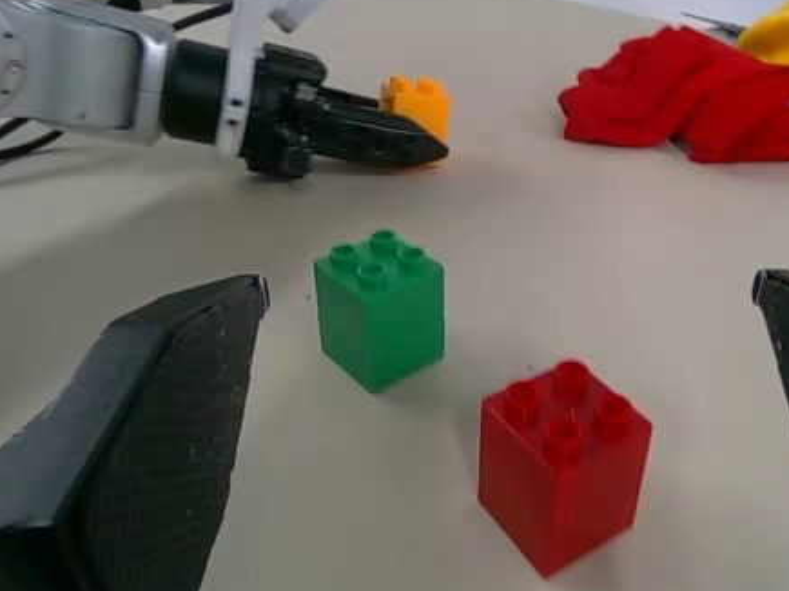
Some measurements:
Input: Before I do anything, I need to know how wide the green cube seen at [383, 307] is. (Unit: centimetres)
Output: 4.4
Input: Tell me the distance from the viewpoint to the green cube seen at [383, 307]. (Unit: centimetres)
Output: 22.5
